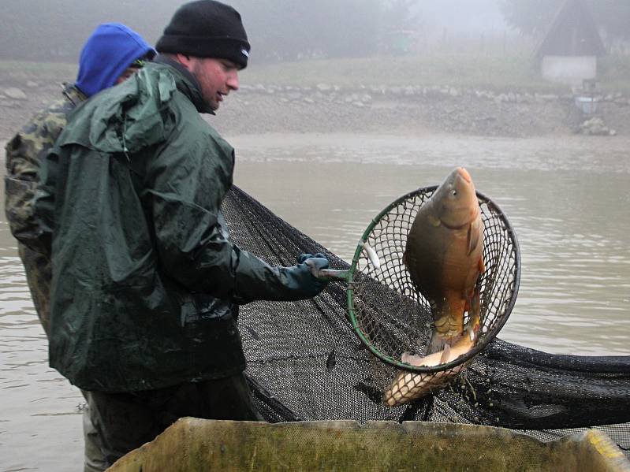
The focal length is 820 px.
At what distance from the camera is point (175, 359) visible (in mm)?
2877

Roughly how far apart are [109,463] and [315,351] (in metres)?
1.10

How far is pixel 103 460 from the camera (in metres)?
3.56

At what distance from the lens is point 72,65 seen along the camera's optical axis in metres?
35.2

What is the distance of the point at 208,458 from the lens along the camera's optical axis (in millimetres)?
2867

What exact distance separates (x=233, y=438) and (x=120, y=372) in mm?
458

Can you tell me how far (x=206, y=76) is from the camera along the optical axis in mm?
3024

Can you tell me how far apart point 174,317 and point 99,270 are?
31 cm

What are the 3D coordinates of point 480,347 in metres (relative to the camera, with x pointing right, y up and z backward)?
(0.57, -0.38, -2.82)

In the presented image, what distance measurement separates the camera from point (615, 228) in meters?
13.0

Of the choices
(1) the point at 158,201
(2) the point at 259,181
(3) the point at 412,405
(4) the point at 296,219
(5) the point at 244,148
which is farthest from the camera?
(5) the point at 244,148

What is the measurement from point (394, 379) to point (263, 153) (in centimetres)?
2255

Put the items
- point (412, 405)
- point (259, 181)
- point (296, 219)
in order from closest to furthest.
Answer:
point (412, 405) → point (296, 219) → point (259, 181)

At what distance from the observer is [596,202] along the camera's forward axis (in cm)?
1594

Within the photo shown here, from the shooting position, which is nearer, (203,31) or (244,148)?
(203,31)

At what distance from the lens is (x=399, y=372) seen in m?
3.31

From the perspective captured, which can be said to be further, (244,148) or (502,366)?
(244,148)

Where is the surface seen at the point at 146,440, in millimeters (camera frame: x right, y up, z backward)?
(-638, -772, -3112)

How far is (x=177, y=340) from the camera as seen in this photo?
2.87 m

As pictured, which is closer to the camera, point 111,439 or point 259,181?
point 111,439

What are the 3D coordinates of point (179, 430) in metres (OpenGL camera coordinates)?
(-0.46, -0.66, -2.78)

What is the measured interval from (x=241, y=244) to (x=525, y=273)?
6.31 m

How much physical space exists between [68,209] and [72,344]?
0.46 metres
